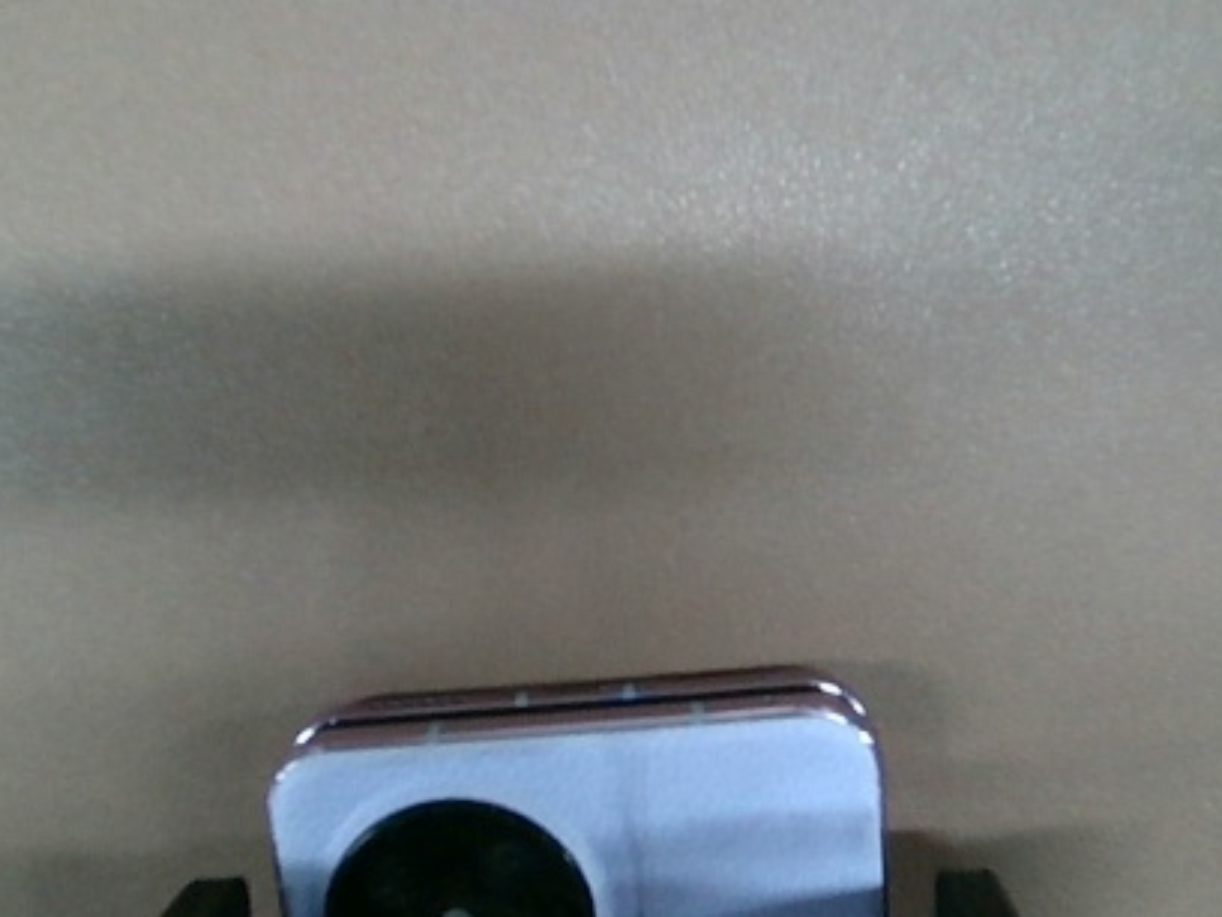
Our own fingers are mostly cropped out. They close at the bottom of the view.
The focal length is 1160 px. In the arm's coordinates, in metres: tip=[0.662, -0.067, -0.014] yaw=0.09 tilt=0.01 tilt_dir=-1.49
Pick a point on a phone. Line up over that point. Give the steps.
Phone: at (699, 903)
Spot straight below the gripper: (596, 894)
Error right in the picture ≈ 0.013 m
Error up in the picture ≈ 0.011 m
Picture right, in the arm's axes = (cos(yaw), sin(yaw)) = (cos(0.09), sin(0.09)) = (0.996, 0.090)
Picture up, in the arm's axes = (-sin(yaw), cos(yaw)) = (-0.090, 0.996)
Move = error right * picture right + error up * picture up = 0.013 * (0.996, 0.090) + 0.011 * (-0.090, 0.996) = (0.012, 0.012) m
Goal = tip + move = (0.662, -0.067) + (0.012, 0.012) = (0.674, -0.055) m
Length of the move = sqrt(0.012^2 + 0.012^2) = 0.017 m
Lined up already (within 0.02 m)? 0.017 < 0.02, so yes
